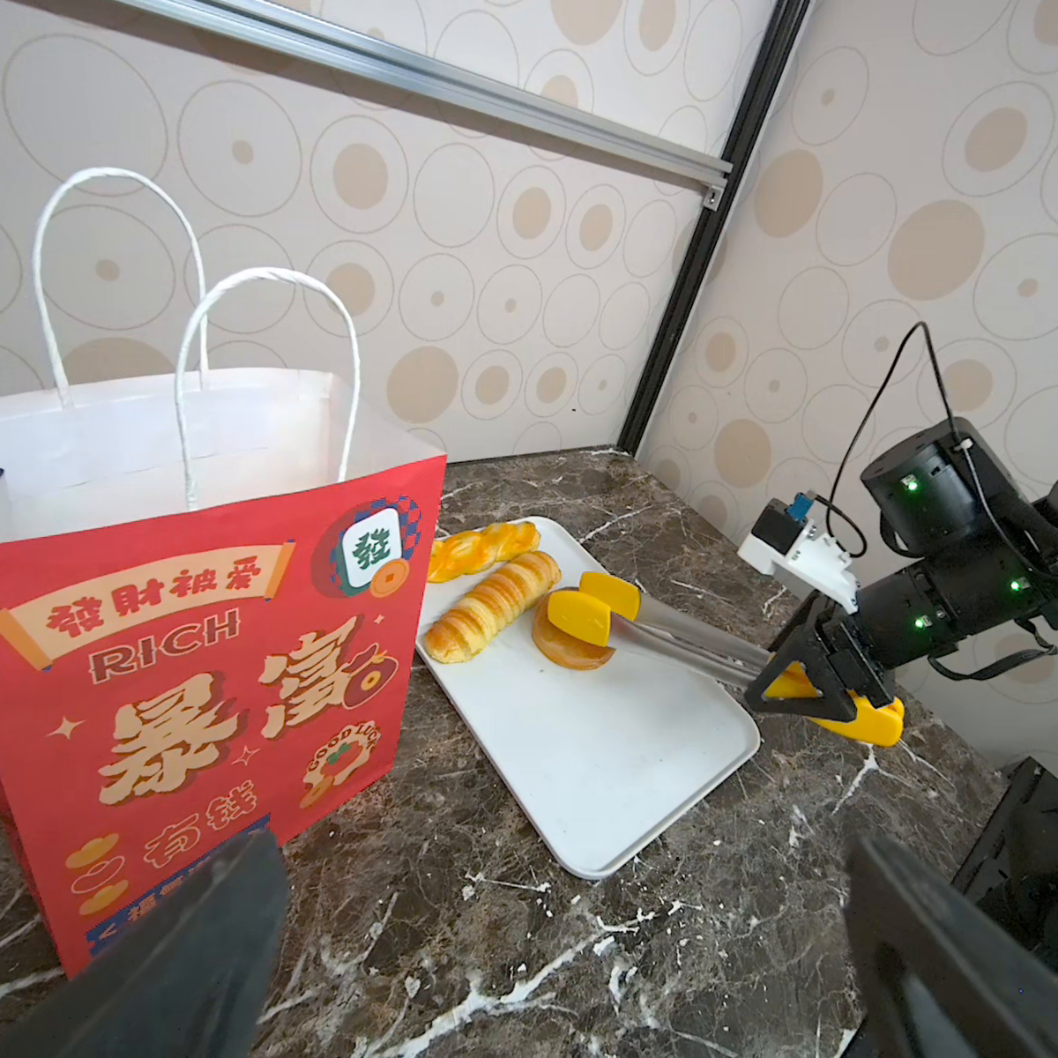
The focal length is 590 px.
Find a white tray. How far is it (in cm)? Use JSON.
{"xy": [613, 743], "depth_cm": 55.0}
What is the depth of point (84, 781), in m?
0.252
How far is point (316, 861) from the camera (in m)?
0.404
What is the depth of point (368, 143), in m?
0.597
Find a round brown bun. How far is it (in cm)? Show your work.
Position in the image: (566, 651)
Endpoints: (534, 616), (597, 668)
Size in pixels = √((597 - 534)² + (668 - 616)²) = 82 px
True size ≈ 8.3 cm
Distance from the camera = focal length × true size / size in pixels = 590 × 8.3 / 82 = 59.7 cm
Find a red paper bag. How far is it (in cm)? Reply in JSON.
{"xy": [167, 545], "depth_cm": 22.2}
